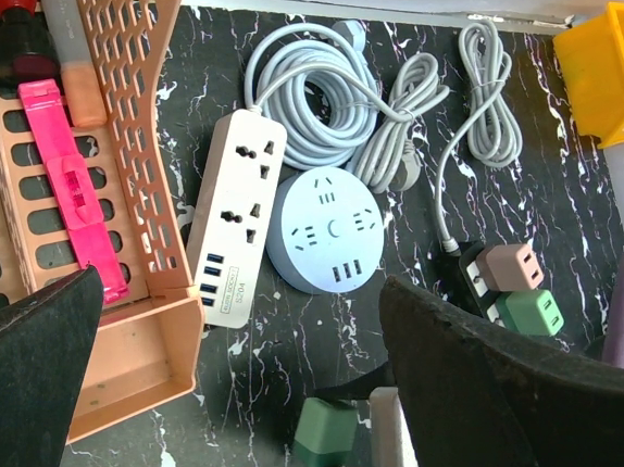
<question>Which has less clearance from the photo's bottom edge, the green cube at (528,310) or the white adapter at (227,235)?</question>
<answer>the green cube</answer>
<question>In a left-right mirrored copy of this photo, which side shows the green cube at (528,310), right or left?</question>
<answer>left</answer>
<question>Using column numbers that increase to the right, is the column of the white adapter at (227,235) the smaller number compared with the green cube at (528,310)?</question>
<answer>yes</answer>
